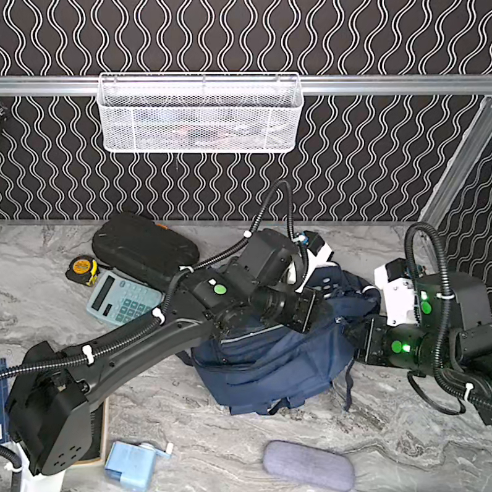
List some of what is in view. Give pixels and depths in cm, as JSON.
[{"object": "yellow black tape measure", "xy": [84, 269], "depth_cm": 109.0}, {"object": "purple glasses case", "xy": [324, 468], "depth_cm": 81.0}]
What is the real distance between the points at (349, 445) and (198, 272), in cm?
50.3
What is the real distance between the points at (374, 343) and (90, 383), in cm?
37.2
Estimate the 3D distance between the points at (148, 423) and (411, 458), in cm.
49.4
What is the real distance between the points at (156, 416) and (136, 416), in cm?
4.0
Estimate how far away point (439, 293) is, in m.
0.497
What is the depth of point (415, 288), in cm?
52.7
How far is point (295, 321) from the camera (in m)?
0.679
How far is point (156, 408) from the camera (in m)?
0.914
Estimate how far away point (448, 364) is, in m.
0.497
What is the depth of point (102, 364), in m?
0.489
